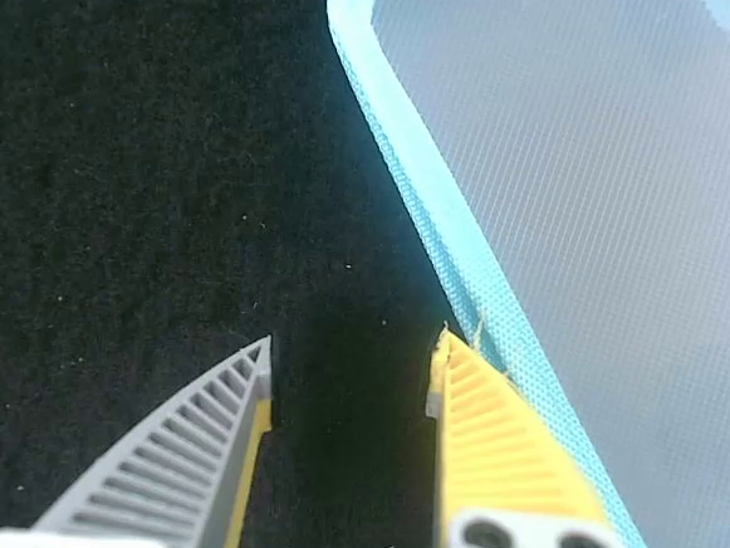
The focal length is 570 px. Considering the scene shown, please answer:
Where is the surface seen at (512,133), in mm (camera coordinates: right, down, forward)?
(44, -42, 175)

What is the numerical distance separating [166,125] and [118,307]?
54mm

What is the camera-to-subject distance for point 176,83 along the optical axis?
0.167 metres

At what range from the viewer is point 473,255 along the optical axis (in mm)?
133

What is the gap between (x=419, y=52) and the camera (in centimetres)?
17.3

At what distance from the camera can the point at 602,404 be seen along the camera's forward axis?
0.160 metres

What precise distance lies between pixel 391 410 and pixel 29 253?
0.109 meters

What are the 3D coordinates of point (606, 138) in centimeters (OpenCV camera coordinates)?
(7.3, -4.1, 17.8)

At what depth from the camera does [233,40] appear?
17.1 cm

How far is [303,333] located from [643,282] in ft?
0.329

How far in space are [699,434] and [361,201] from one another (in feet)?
0.379

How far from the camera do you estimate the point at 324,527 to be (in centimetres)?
15.2

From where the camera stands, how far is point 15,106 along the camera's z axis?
162mm

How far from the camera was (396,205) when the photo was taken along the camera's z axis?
6.70 inches

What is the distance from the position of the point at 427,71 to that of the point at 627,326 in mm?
94

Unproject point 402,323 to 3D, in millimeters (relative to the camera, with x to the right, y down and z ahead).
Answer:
(11, 14, 165)

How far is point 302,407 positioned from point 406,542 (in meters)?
0.045

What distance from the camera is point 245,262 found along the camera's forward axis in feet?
0.529
